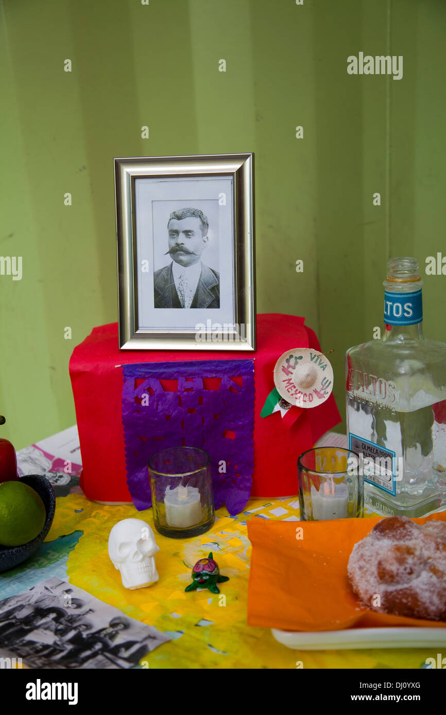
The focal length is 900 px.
- Any idea how wide the lit white candle at column 183, row 506 is? Answer in cm. Leave out the unit.
= 4.0
- i need the depth for the framed black and white portrait
Answer in cm. Leave out the unit.
= 88.8
- Check the length of the framed black and white portrait. Answer in cm. Leave out the unit.
= 18.9
- Width across the framed black and white portrait, please. Answer in cm. Leave out the unit.
= 13.4
